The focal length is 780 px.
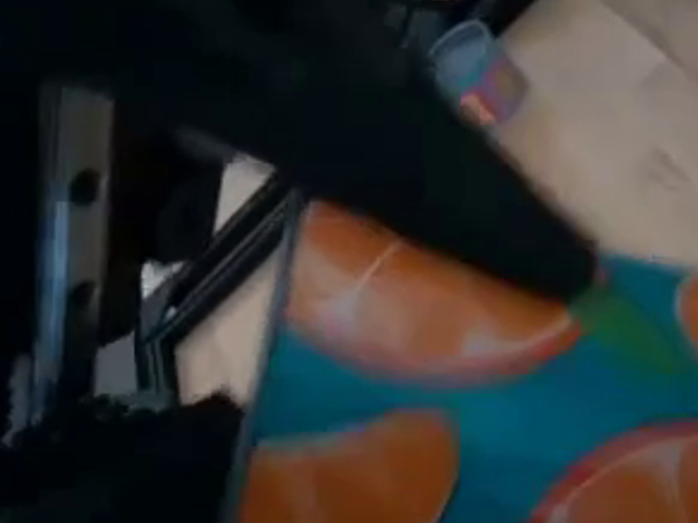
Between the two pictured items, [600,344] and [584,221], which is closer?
[600,344]

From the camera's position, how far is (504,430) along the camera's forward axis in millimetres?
73

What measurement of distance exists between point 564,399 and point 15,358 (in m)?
0.097

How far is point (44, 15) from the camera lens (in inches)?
3.64

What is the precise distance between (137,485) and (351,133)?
4.5 cm

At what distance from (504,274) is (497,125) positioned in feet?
1.919

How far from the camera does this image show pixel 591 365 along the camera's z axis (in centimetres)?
7.6

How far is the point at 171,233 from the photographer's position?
15.3 centimetres

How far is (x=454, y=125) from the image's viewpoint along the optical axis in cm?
8.6

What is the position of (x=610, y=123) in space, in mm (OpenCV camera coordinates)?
(190, -99, 564)

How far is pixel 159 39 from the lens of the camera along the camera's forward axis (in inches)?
3.62

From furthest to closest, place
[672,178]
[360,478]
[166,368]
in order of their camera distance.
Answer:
[166,368], [672,178], [360,478]

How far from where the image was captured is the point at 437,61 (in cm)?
65.7

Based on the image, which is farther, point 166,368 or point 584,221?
point 166,368

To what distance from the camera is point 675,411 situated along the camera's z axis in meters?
0.074

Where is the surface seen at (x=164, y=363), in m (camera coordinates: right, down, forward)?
(-0.191, 0.108, 0.816)

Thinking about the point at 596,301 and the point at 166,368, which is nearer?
the point at 596,301

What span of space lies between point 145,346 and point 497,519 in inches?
31.93

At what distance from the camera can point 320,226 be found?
87mm

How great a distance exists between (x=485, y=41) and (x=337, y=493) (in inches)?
23.27

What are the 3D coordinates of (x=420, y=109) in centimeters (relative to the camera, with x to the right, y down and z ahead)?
(0.8, -1.6, 8.6)

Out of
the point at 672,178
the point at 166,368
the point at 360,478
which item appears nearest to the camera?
the point at 360,478
